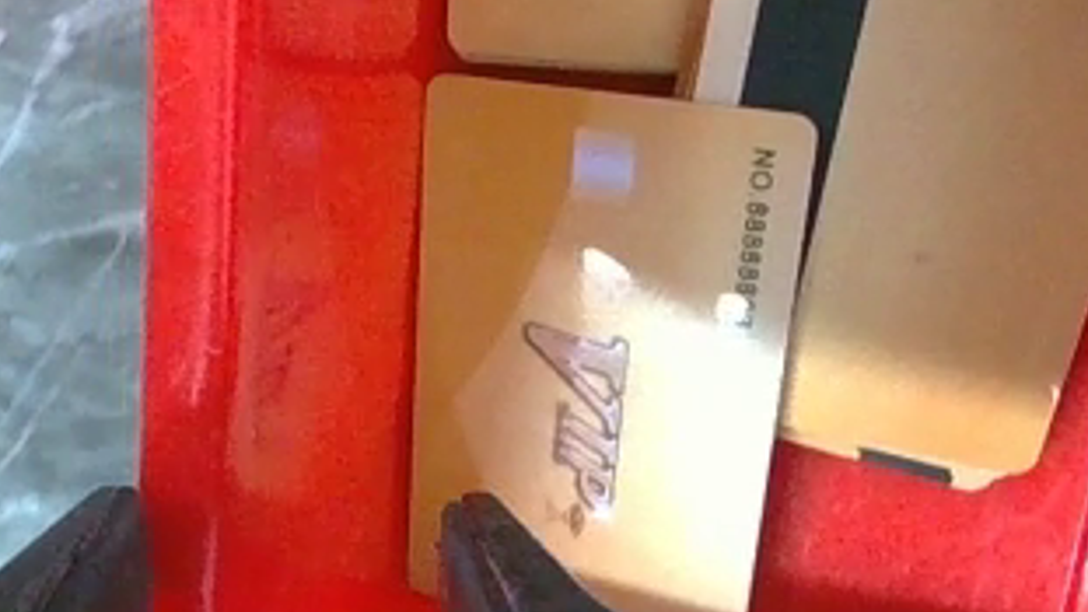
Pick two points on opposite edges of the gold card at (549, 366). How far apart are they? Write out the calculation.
True span ≈ 4.9 cm
Edges: (419, 351), (777, 393)
Span in the image = √((777 − 419)² + (393 − 351)²) = 360 px
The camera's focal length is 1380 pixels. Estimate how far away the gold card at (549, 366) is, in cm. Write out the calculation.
Depth = focal length × true span / span in the image = 1380 × 4.9 / 360 = 18.8 cm
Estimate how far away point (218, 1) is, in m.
0.136
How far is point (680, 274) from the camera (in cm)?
18.3
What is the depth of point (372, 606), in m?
0.196
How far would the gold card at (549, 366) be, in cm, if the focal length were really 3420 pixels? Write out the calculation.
Depth = focal length × true span / span in the image = 3420 × 4.9 / 360 = 46.5 cm
